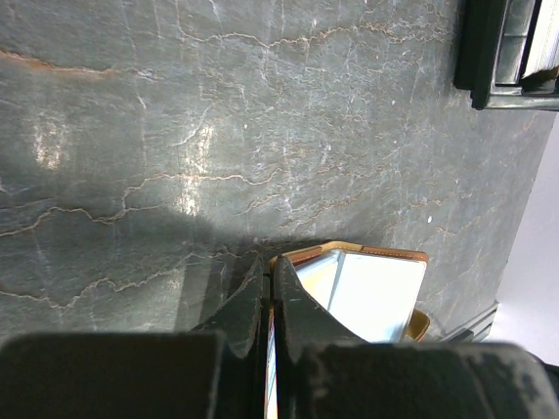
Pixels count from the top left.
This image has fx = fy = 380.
What's the camera depth reading for point (516, 125), in centimeters? Return JSON.
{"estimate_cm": 46.2}

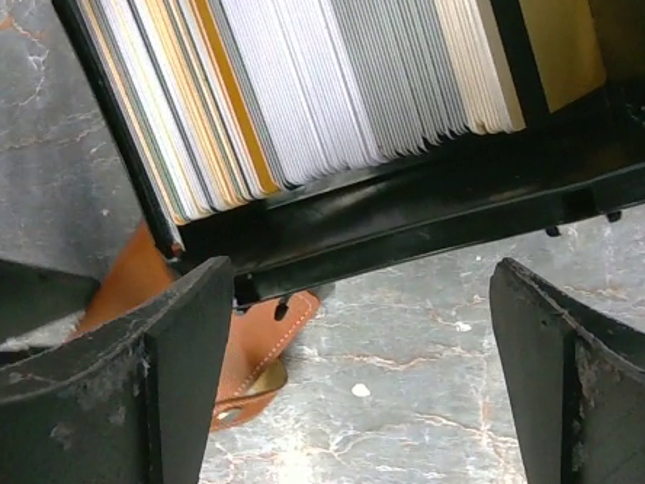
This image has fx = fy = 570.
What's the camera depth reading for point (376, 455), in centimeters? Return JSON.
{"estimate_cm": 26.1}

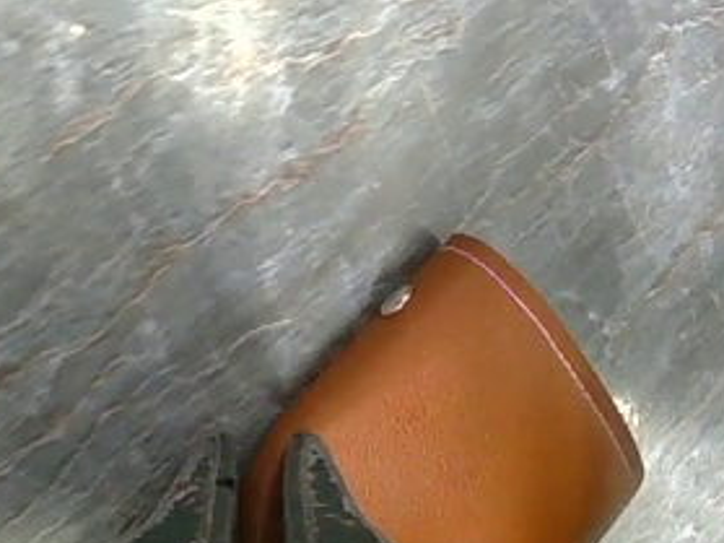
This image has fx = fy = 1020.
What's the camera depth reading for point (722, 471), in centimeters? Return JSON.
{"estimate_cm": 27.8}

